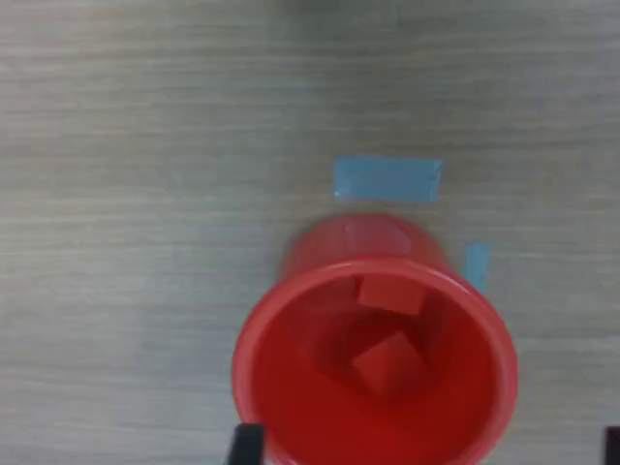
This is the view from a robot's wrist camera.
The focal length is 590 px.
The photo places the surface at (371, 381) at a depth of 0.269 meters.
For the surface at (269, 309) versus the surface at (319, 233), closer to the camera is the surface at (269, 309).
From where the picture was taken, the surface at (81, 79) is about 0.240 meters away.
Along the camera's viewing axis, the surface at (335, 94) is 0.236 meters out.
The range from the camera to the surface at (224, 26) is 0.229 meters.
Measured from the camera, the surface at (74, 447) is 0.308 meters away.
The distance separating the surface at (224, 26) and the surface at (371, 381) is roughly 0.164 meters.
